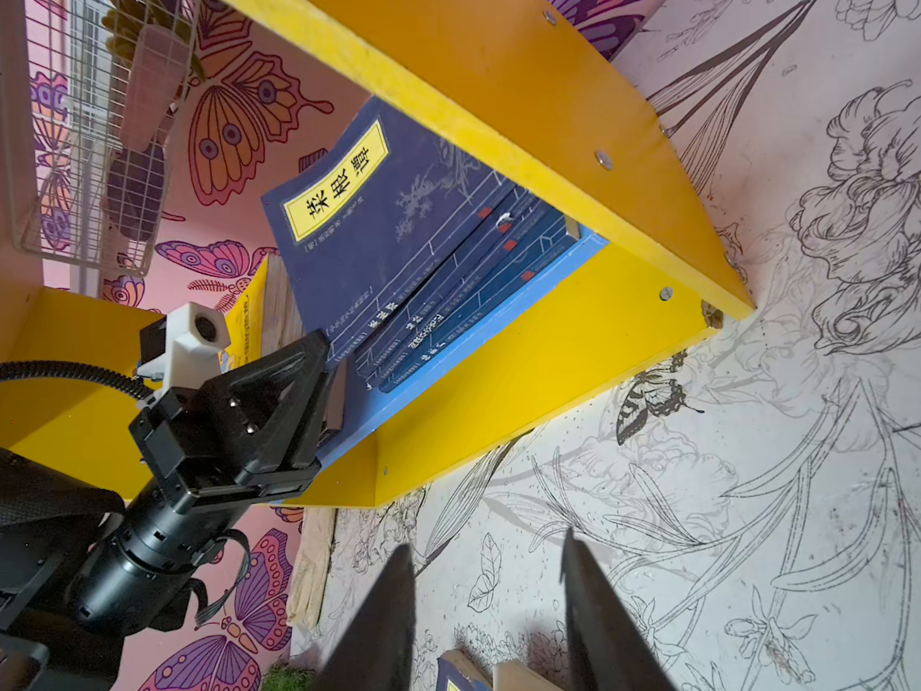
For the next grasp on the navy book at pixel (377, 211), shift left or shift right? left
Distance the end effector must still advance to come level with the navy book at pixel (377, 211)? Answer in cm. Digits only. 19.8
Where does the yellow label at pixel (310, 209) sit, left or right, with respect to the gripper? left
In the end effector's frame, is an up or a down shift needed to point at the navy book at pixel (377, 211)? up
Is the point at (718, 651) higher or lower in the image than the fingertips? lower
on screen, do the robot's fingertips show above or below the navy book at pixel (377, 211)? below
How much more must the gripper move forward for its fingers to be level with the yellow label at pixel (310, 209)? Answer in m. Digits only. 0.234
